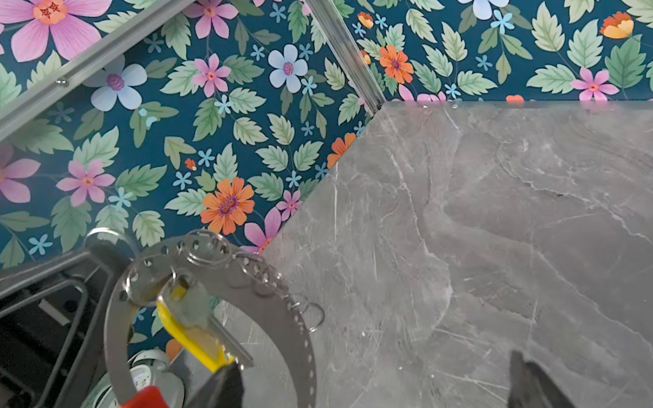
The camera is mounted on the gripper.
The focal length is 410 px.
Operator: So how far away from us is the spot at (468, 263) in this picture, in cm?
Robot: 49.1 cm
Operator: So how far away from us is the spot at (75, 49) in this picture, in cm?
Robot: 63.2 cm
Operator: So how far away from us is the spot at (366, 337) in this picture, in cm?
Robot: 51.5 cm
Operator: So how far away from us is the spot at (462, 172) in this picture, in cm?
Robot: 59.9 cm
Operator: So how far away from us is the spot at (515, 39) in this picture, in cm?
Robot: 57.5 cm
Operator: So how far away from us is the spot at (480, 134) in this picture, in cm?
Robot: 63.0 cm
